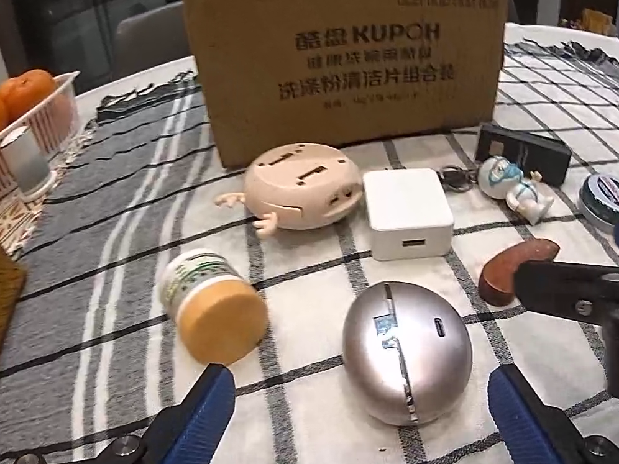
Query: From which side of the photo should a sideways-moving cover start so that the white charger cube at pixel (411,219) stays visible longer than the yellow lid, right or left?
Result: left
Query: Which side of the yellow lid, left or right, should a spoon go if it must sit between the yellow lid and the white charger cube at pixel (411,219) in the picture?
Result: right
Query: Would the yellow lid slide through a gap that the cardboard box at pixel (335,48) only barely fits through?
Result: yes
